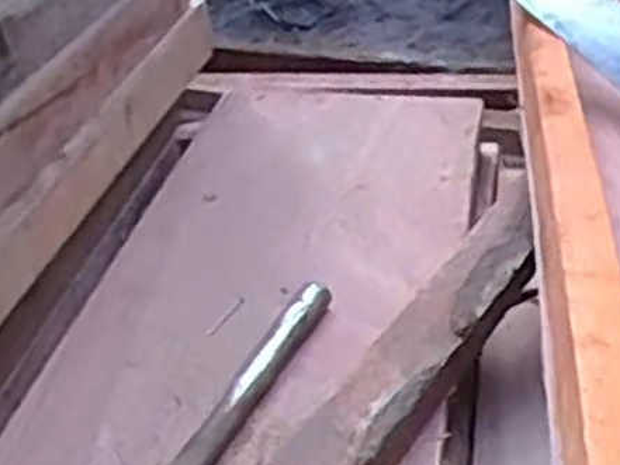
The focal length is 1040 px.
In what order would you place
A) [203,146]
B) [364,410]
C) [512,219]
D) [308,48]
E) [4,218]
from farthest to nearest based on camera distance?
[308,48] > [203,146] > [512,219] > [4,218] > [364,410]

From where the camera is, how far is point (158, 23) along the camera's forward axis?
1.095 meters

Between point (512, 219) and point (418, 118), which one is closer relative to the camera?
point (512, 219)

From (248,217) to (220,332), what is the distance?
16.5 cm

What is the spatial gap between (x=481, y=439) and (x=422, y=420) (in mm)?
112

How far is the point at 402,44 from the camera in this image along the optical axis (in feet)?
6.441

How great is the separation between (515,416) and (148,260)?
13.58 inches

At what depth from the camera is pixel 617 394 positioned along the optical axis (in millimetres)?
520

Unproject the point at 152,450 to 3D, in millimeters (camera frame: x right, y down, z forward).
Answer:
(-109, 151, 719)

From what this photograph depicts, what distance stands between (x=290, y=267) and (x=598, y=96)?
13.75 inches

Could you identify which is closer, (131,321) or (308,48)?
(131,321)

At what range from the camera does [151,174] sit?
108.8cm

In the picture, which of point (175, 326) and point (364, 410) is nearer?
point (364, 410)

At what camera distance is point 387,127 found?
1.121 m

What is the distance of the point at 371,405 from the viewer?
69.1 centimetres

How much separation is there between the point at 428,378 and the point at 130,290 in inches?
11.49

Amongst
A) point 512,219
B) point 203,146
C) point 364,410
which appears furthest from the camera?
point 203,146

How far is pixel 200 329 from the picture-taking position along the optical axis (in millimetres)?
833

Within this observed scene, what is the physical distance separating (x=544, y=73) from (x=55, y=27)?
42.2cm

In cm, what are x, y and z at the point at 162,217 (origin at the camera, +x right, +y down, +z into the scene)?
(-13.7, -1.4, 97.2)

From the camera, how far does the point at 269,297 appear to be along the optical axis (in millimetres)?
870

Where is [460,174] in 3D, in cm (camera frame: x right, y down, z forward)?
(15.3, -5.8, 105.2)

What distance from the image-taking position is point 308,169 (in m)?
1.048
